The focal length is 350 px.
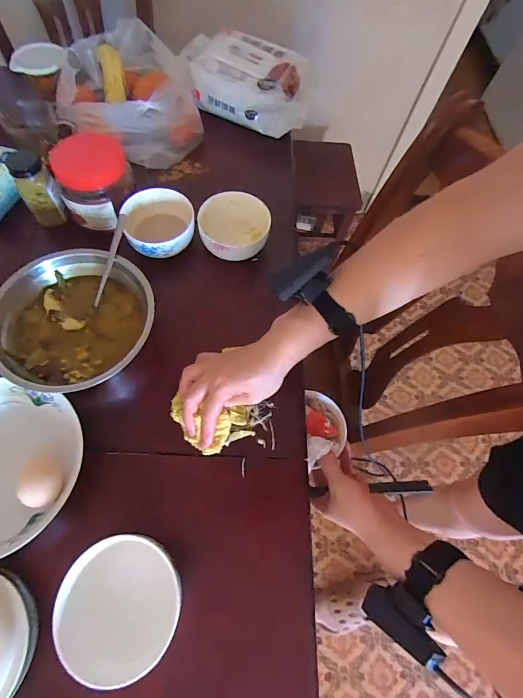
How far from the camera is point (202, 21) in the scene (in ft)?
3.624

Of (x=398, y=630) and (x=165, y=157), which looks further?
(x=165, y=157)

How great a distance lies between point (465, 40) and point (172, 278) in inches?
58.29

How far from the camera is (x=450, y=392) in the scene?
1.392 m

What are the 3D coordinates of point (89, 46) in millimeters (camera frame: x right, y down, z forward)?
(-320, -561, 614)

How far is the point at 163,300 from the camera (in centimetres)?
53.1

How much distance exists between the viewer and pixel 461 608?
314 millimetres

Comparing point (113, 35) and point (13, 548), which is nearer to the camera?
point (13, 548)

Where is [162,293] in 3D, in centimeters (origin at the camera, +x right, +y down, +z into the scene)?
(-15.5, -8.6, 53.2)

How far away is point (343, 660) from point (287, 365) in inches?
42.01

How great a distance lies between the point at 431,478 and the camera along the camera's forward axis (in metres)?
1.239

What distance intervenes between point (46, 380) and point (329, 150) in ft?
3.818

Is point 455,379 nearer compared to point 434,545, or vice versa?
point 434,545

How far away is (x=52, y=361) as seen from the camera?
421 millimetres

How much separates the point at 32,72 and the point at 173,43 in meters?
0.846

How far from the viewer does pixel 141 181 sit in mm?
614

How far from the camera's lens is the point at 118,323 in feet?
1.488

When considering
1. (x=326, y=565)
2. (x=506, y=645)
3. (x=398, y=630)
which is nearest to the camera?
(x=506, y=645)

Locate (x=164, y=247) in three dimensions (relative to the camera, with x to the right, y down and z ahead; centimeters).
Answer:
(-13.9, -14.6, 48.7)

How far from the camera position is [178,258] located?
53.0 centimetres

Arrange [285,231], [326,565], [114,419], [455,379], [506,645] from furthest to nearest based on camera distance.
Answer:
[455,379], [326,565], [285,231], [114,419], [506,645]

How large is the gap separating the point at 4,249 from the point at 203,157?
38.9cm

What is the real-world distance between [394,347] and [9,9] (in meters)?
1.287
